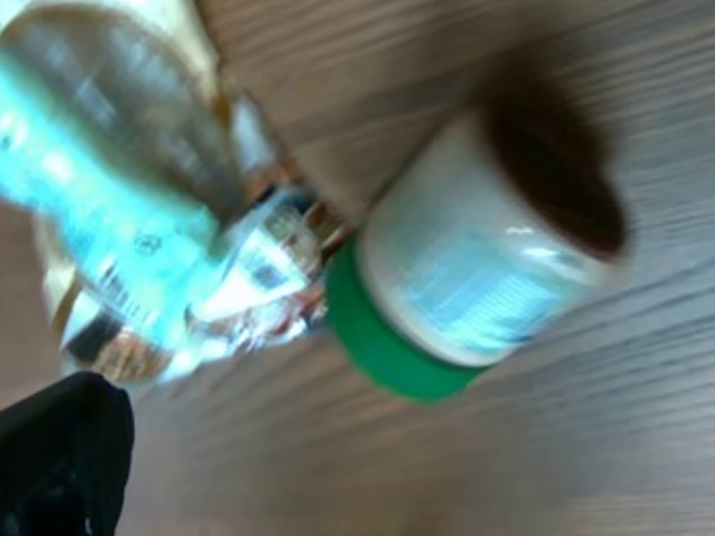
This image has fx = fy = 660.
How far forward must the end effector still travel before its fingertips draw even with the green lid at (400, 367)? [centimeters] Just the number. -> 7.9
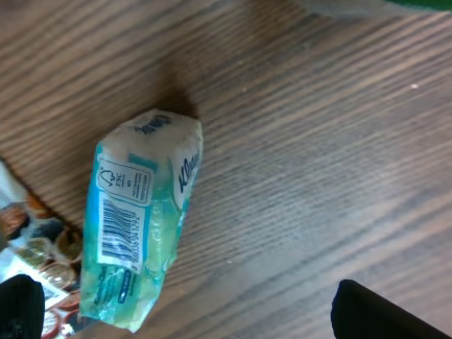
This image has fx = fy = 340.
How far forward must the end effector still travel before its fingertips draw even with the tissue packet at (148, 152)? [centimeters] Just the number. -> 2.2
